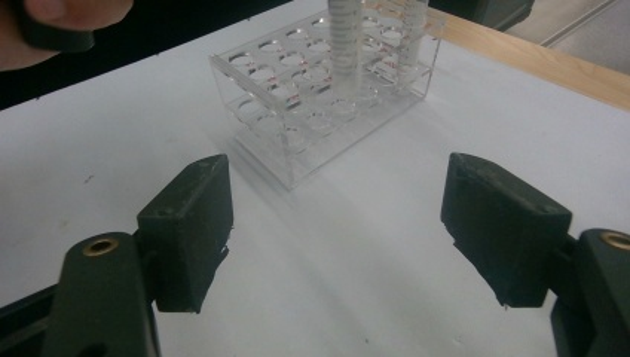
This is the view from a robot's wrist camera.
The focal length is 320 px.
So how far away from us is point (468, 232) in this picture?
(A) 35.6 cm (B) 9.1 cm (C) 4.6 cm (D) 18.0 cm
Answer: (B) 9.1 cm
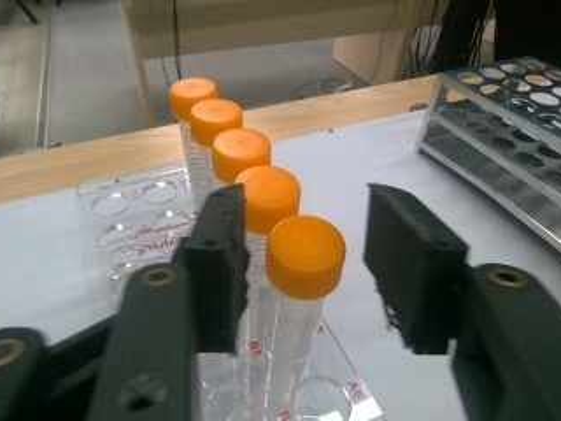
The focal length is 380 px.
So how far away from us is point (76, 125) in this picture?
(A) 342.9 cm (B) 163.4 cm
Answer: (B) 163.4 cm
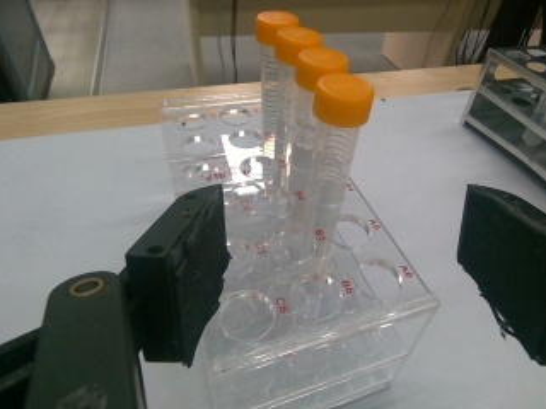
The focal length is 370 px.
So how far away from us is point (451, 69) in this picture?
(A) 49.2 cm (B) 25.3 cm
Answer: (A) 49.2 cm
